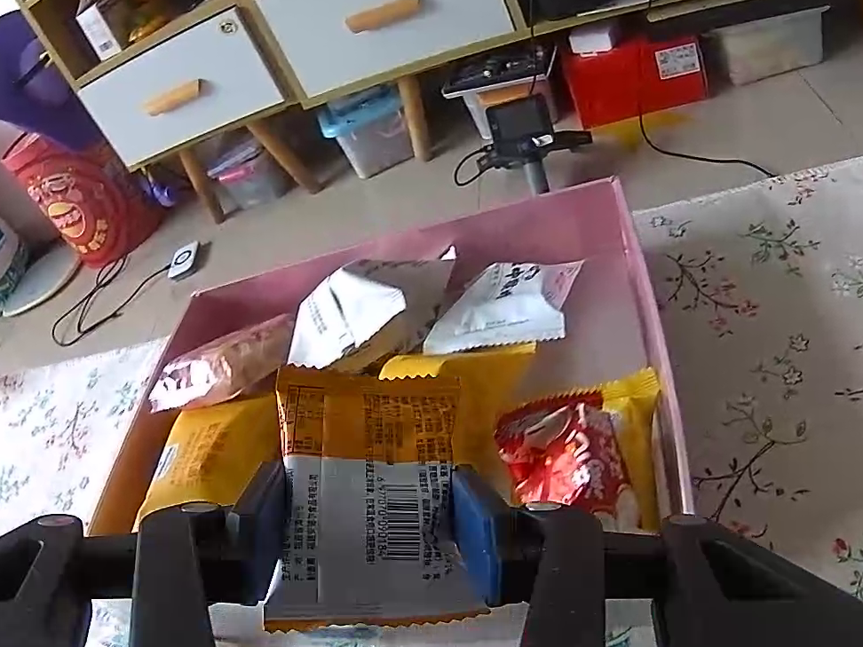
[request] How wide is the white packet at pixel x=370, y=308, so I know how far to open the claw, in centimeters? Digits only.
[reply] 6.7
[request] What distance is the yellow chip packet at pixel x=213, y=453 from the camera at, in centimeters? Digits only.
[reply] 28.0
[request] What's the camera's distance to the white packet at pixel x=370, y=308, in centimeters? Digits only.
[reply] 28.9
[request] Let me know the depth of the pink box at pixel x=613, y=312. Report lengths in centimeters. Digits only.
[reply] 29.7
